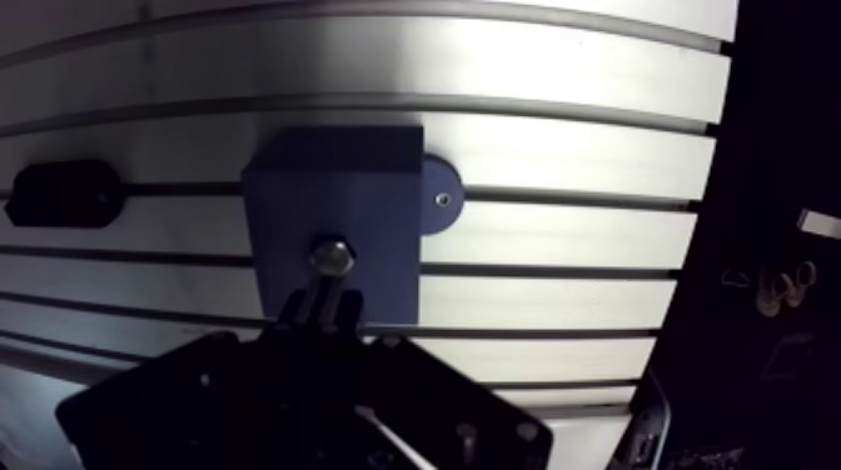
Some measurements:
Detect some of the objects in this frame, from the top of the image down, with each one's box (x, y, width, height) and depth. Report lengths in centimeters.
1. blue block: [242, 126, 181, 199]; 18.9 cm
2. black plastic part: [5, 160, 120, 69]; 25.3 cm
3. shoe: [786, 261, 31, 47]; 126.7 cm

